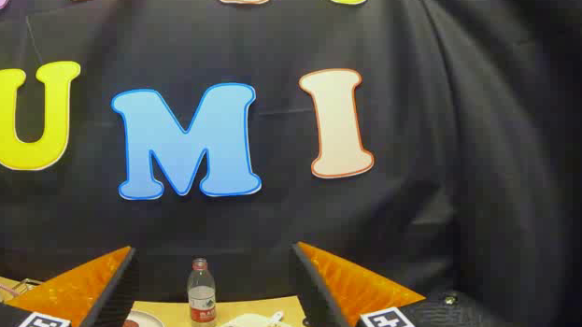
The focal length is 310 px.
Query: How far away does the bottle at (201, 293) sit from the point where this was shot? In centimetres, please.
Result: 57.4 cm
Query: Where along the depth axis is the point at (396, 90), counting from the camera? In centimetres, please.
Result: 78.0 cm
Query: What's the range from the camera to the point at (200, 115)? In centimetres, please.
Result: 65.1 cm
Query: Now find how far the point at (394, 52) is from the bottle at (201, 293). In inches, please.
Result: 33.7 in
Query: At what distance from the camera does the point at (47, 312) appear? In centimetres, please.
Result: 6.1 cm
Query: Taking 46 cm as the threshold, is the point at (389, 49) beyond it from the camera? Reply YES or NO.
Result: YES
